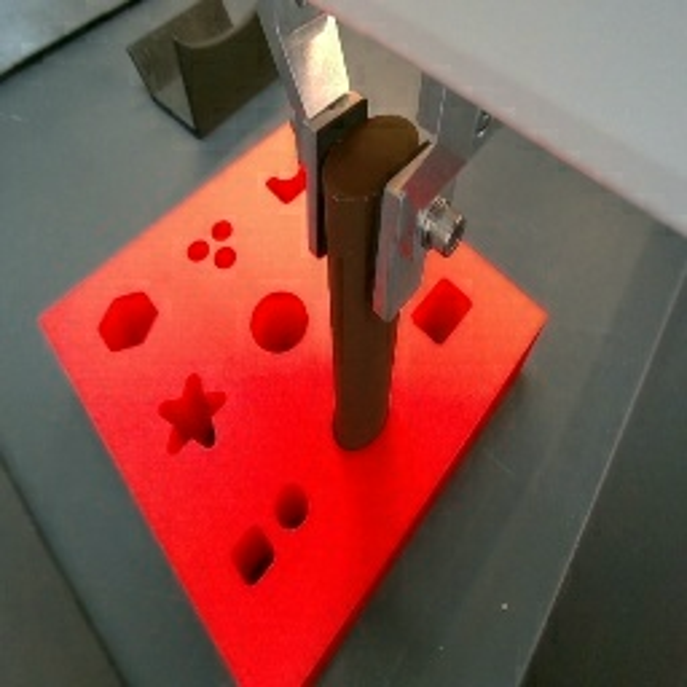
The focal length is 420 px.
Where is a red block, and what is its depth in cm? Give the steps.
Pixel: (162, 406)
Opposite edges: (86, 282), (423, 512)
Apparent size = sqrt((423 - 86)**2 + (512 - 282)**2) = 408 px
True size ~ 23.8 cm
Distance = focal length * true size / apparent size = 420 * 23.8 / 408 = 24.5 cm
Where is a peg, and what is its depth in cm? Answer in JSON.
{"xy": [363, 326], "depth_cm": 16.0}
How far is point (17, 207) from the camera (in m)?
0.379
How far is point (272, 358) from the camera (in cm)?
25.0
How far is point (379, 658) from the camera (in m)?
0.228
